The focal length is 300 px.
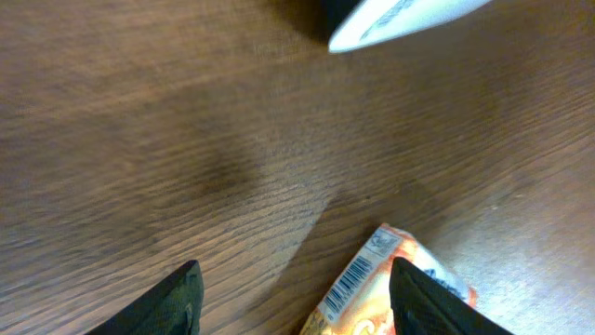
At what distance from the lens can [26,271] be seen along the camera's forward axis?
0.095 meters

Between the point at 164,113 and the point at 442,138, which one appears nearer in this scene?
the point at 164,113

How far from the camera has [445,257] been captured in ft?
0.543

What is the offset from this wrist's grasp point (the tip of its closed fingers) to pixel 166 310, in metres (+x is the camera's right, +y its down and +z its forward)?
(-0.030, 0.000, -0.025)

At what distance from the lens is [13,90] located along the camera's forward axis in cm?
8.9

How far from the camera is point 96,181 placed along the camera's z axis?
10.0 cm

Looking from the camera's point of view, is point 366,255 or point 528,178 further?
point 528,178

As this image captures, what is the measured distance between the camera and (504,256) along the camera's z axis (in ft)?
0.607

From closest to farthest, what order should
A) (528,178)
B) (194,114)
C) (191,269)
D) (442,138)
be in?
(191,269) → (194,114) → (442,138) → (528,178)

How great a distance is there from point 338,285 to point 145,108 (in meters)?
0.107

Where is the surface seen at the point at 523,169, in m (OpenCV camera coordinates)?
(0.139, 0.001, 0.184)

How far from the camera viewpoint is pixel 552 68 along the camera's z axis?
0.185 m

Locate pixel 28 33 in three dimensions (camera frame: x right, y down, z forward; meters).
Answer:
(-0.081, -0.040, 0.089)

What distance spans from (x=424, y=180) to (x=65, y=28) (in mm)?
158

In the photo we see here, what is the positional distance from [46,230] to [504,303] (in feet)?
0.792

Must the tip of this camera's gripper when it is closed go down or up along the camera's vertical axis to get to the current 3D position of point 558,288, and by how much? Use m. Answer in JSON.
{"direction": "down", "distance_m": 0.051}

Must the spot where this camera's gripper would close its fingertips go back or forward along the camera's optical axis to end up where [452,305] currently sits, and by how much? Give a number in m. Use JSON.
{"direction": "back", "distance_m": 0.031}

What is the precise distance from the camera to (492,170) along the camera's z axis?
0.173 meters

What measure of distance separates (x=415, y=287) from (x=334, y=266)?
6.7cm

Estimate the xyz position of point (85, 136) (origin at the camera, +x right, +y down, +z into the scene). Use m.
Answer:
(-0.069, -0.010, 0.097)

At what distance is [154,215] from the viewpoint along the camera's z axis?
10.8cm

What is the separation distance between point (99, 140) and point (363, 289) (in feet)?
0.375

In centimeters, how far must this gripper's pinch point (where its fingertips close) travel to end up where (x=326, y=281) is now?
4.9

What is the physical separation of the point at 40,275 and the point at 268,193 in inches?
3.15

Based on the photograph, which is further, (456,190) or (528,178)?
(528,178)

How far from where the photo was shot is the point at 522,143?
181mm

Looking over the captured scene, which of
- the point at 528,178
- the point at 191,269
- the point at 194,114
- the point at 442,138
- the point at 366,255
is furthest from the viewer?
the point at 528,178
